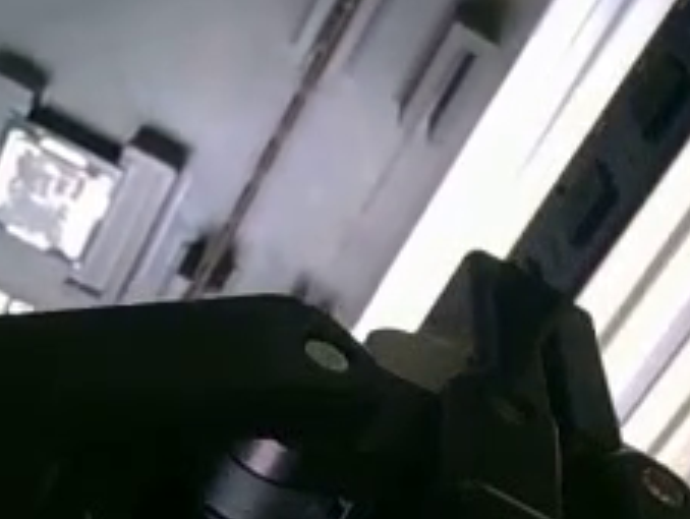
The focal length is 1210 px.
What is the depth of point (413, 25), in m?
0.354
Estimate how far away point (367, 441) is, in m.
0.107
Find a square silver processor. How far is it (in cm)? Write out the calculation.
Location: (50, 193)
Edge pixels: (24, 238), (70, 145)
Span in pixels = √((70 - 24)² + (238 - 145)²) = 104 px
Actual span ≈ 3.3 cm
Depth = focal length × actual span / span in pixels = 1210 × 3.3 / 104 = 38.4 cm
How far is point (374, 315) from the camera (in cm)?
40.4
